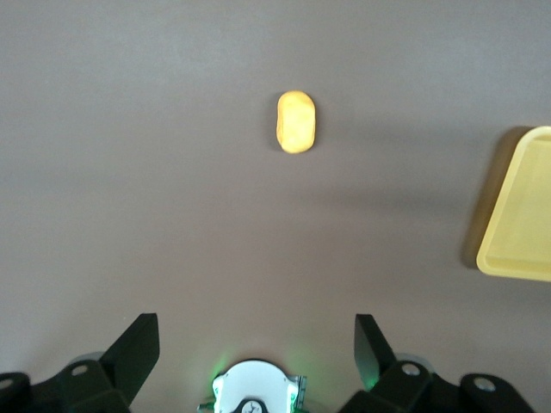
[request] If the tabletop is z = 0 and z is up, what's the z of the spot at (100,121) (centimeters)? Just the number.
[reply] 0.0
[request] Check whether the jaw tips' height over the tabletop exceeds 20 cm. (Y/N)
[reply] Y
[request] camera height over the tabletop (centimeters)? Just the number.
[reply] 55.4
